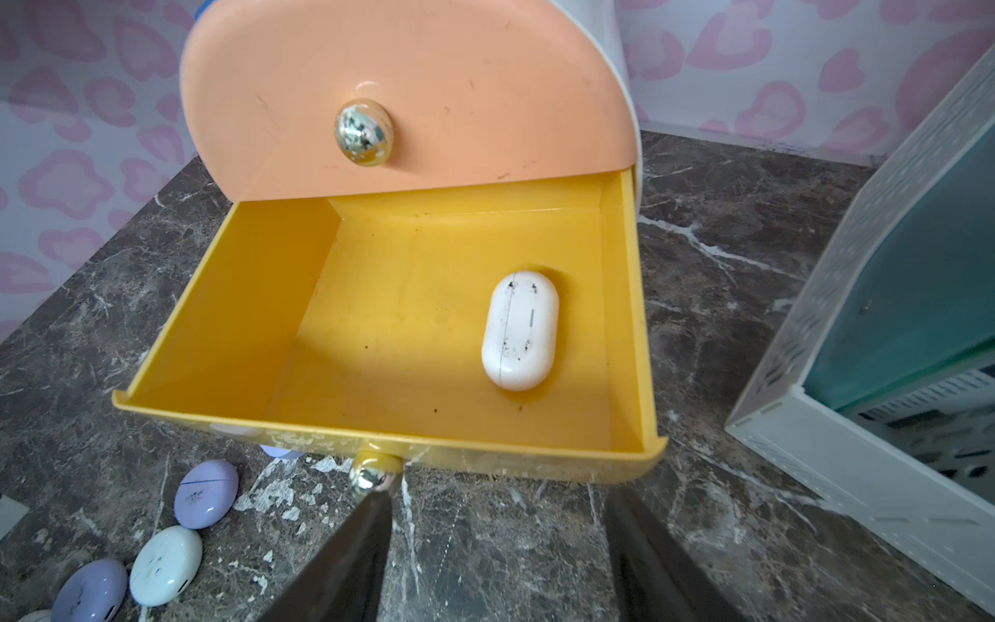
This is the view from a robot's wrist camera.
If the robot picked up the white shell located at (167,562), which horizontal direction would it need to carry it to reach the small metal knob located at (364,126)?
right
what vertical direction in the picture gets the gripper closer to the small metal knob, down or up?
up
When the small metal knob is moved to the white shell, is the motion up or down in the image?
down
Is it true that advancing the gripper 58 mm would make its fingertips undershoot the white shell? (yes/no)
yes
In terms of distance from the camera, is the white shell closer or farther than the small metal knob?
farther
